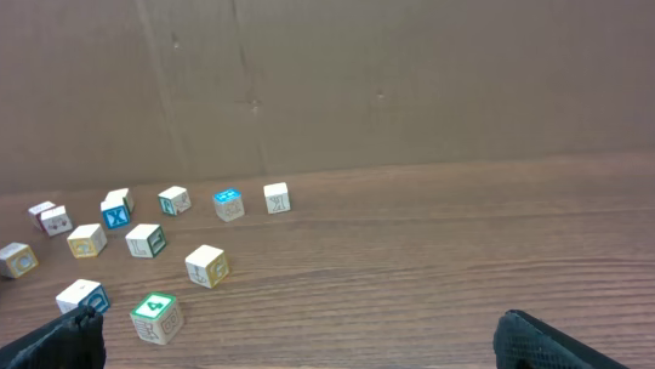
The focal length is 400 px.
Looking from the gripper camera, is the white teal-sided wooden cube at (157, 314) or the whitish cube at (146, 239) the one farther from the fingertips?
the whitish cube
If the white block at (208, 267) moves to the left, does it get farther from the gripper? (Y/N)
Y
